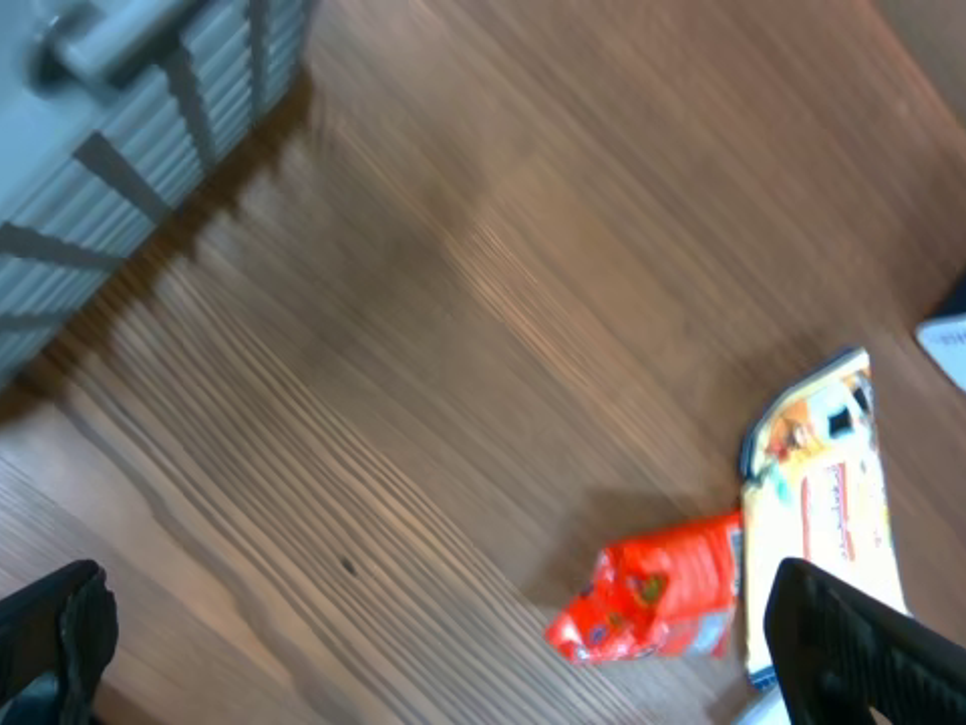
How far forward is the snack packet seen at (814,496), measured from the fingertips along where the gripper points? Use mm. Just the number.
297
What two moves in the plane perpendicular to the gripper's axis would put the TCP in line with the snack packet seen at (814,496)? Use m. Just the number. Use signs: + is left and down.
[-0.260, 0.210]
